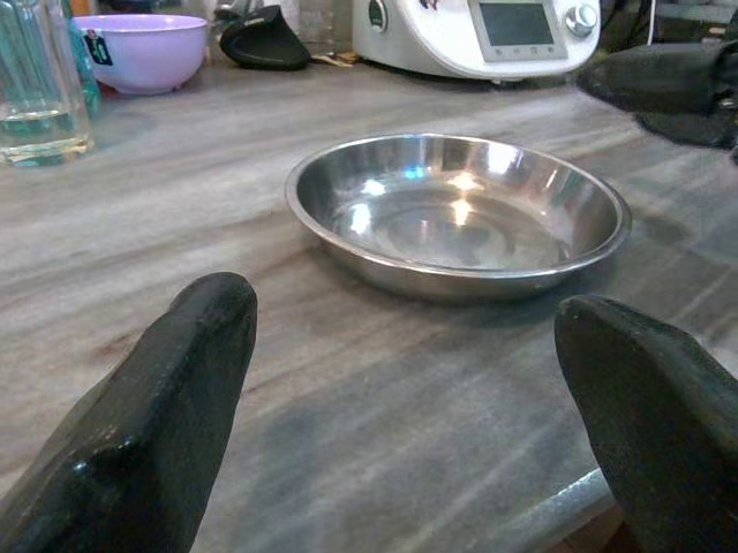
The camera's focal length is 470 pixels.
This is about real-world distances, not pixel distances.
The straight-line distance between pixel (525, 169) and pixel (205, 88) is 35 cm.
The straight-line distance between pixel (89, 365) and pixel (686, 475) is 16 cm.
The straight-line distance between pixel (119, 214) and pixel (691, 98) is 28 cm.
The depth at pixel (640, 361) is 7 cm.
